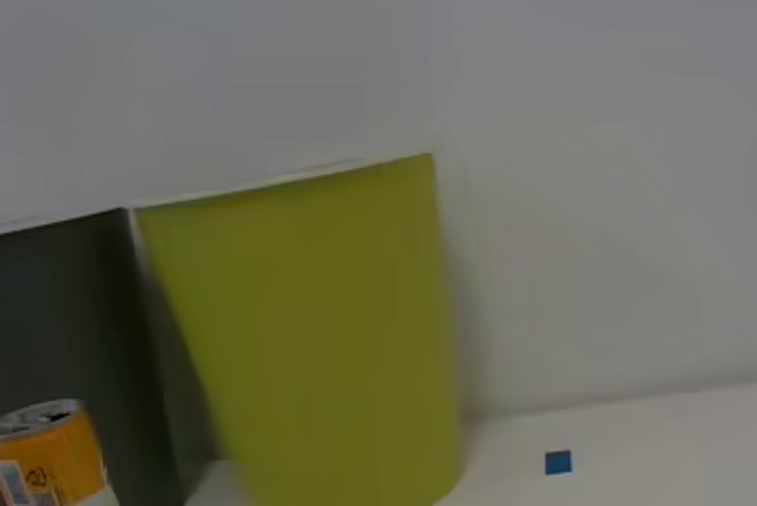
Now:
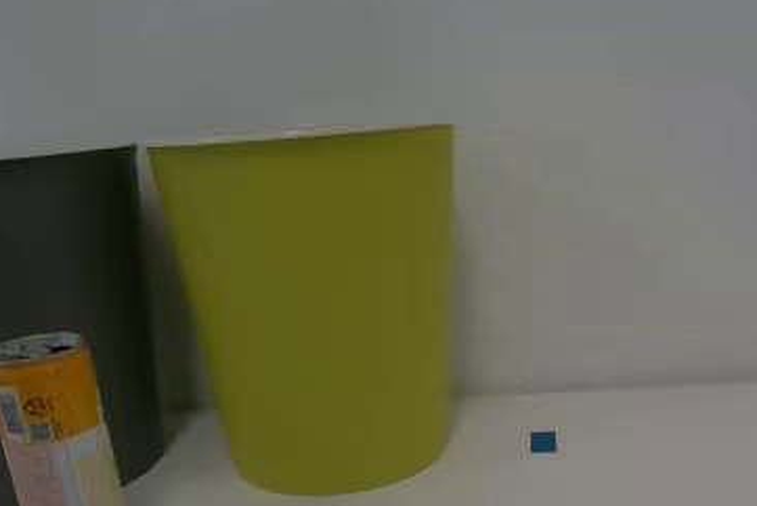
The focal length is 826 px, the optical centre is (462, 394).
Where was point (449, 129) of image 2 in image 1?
[428, 158]
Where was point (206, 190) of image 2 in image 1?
[190, 245]
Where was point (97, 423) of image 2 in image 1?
[102, 486]
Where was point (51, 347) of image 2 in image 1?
[50, 416]
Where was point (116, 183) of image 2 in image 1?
[109, 248]
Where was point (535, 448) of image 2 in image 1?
[550, 468]
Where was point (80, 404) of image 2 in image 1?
[82, 469]
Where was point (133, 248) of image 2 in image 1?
[131, 307]
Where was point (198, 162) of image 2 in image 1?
[179, 219]
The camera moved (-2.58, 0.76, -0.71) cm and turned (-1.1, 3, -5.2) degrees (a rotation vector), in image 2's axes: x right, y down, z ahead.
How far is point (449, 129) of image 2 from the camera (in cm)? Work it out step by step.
Same point in image 1: (428, 158)
Lens distortion: small
With the camera's turn undone = (428, 158) rotated by (1.1, -3, 5.2) degrees = (407, 136)
Disparity in x = 407 - 449 = -42 px
Pixels from centre = 407 - 462 = -55 px
Depth = (focal length * move right - pixels from centre * move ahead) / disparity = (826 * (-2.58) - (-55) * (-0.71)) / (-42) = (-2131.08 - 39.05) / (-42) = -2170.13 / (-42) = 51.7 cm
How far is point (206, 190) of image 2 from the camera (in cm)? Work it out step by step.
Same point in image 1: (190, 245)
Lens distortion: small
With the camera's turn undone = (190, 245) rotated by (1.1, -3, 5.2) degrees = (156, 199)
Disparity in x = 156 - 206 = -50 px
Pixels from centre = 156 - 462 = -306 px
Depth = (focal length * move right - pixels from centre * move ahead) / disparity = (826 * (-2.58) - (-306) * (-0.71)) / (-50) = (-2131.08 - 217.26) / (-50) = -2348.34 / (-50) = 47.0 cm
